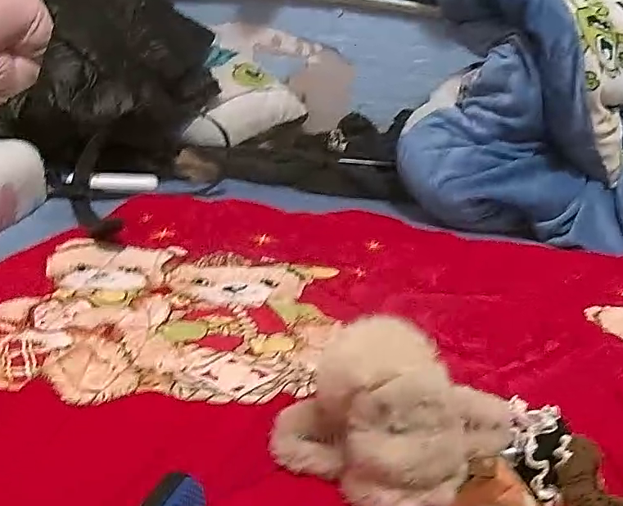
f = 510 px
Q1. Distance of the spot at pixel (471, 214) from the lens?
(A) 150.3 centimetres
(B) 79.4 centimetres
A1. B

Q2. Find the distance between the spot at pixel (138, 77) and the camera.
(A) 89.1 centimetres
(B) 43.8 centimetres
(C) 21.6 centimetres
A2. A

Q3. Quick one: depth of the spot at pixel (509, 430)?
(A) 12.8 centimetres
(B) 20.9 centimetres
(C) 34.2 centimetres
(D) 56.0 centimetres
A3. B

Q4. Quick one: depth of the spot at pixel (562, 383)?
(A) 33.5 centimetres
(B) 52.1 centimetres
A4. A

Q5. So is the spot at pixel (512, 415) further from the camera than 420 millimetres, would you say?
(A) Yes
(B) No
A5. B

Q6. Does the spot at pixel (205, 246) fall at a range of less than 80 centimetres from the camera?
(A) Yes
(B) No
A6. A

